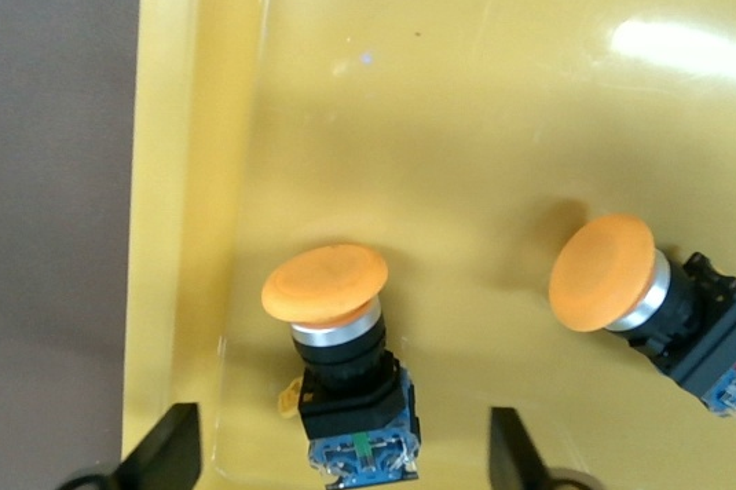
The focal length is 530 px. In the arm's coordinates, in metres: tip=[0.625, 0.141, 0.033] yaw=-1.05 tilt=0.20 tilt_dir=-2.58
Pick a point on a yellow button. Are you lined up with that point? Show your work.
Yellow button: at (337, 357)
Going straight down, the gripper lands at: (350, 411)
Gap right in the image ~ -0.004 m
Gap up in the image ~ 0.022 m
Image right, in the arm's axes = (cos(yaw), sin(yaw)) = (cos(-1.05), sin(-1.05)) = (0.498, -0.867)
Image up, in the arm's axes = (-sin(yaw), cos(yaw)) = (0.867, 0.498)
Move = gap right * image right + gap up * image up = -0.004 * (0.498, -0.867) + 0.022 * (0.867, 0.498) = (0.017, 0.014) m
New position = tip + move = (0.625, 0.141) + (0.017, 0.014) = (0.642, 0.155) m
Distance to move = sqrt(0.017**2 + 0.014**2) = 0.022 m
Lined up (within 0.02 m)? 0.022 >= 0.02, so no
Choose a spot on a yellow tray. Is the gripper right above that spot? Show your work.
Yellow tray: at (491, 102)
Going straight down, the gripper lands at: (350, 411)
Gap right in the image ~ 0.045 m
Gap up in the image ~ 0.093 m
Image right, in the arm's axes = (cos(yaw), sin(yaw)) = (cos(-1.05), sin(-1.05)) = (0.498, -0.867)
Image up, in the arm's axes = (-sin(yaw), cos(yaw)) = (0.867, 0.498)
Move = gap right * image right + gap up * image up = 0.045 * (0.498, -0.867) + 0.093 * (0.867, 0.498) = (0.103, 0.007) m
New position = tip + move = (0.625, 0.141) + (0.103, 0.007) = (0.728, 0.148) m
Distance to move = sqrt(0.103**2 + 0.007**2) = 0.103 m
Lined up (within 0.02 m)? 0.103 >= 0.02, so no
